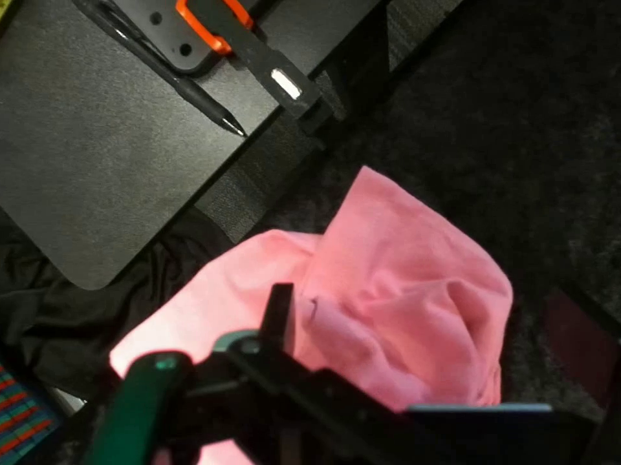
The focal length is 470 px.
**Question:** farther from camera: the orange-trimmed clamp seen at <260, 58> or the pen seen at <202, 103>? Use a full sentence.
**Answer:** Between the orange-trimmed clamp seen at <260, 58> and the pen seen at <202, 103>, the one lying at greater depth is the pen.

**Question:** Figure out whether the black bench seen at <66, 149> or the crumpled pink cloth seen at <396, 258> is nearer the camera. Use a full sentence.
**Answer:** Of the crumpled pink cloth seen at <396, 258> and the black bench seen at <66, 149>, the shallower in depth is the crumpled pink cloth.

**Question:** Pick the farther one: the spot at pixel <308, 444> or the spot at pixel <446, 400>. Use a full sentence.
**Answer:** Between the spot at pixel <308, 444> and the spot at pixel <446, 400>, the one lying at greater depth is the spot at pixel <446, 400>.

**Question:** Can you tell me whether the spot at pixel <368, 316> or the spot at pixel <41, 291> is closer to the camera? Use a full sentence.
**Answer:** From the camera's viewpoint, the closer of the spot at pixel <368, 316> and the spot at pixel <41, 291> is the spot at pixel <368, 316>.

